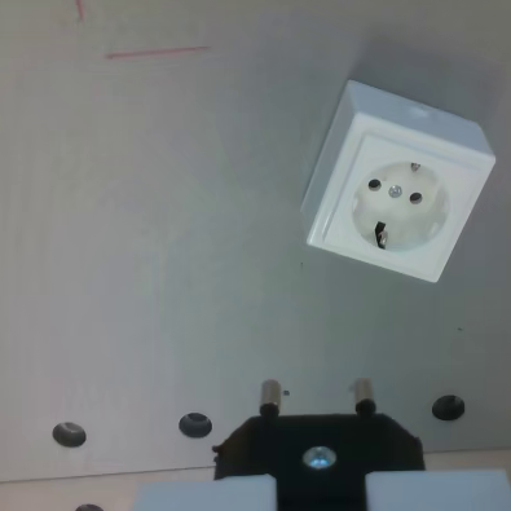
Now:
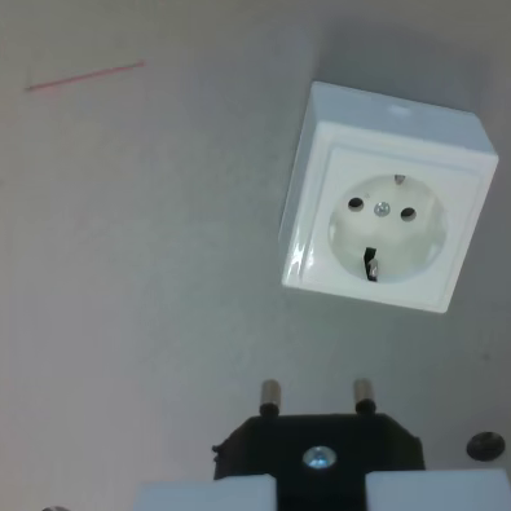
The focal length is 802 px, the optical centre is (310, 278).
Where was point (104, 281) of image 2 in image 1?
[145, 227]
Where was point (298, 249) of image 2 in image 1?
[324, 215]
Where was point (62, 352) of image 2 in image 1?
[99, 285]
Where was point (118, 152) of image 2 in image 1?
[176, 118]
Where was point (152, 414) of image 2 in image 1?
[167, 349]
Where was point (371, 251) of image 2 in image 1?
[382, 225]
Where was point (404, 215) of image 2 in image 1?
[412, 198]
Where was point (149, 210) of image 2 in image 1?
[194, 170]
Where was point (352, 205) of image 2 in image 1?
[371, 185]
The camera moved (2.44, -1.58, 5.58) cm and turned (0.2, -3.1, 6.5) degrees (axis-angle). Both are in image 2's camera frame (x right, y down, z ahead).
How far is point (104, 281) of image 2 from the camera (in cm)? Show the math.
Match in image 1: (145, 227)
Lens distortion: small
With the camera's turn undone = (145, 227) rotated by (-0.2, 3.1, -6.5) degrees = (185, 247)
Shift in x = 185 - 104 = 81 px
Pixels from centre = 185 - 310 = -125 px
Depth = (focal length * move right - pixels from centre * move ahead) / shift = (802 * 2.44 - (-125) * 5.58) / 81 = (1956.88 - (-697.5)) / 81 = 2654.38 / 81 = 32.8 cm
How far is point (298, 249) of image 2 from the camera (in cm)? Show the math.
Match in image 1: (324, 215)
Lens distortion: small
With the camera's turn undone = (324, 215) rotated by (-0.2, 3.1, -6.5) degrees = (360, 214)
Shift in x = 360 - 298 = 62 px
Pixels from centre = 360 - 310 = 50 px
Depth = (focal length * move right - pixels from centre * move ahead) / shift = (802 * 2.44 - 50 * 5.58) / 62 = (1956.88 - 279) / 62 = 1677.88 / 62 = 27.1 cm
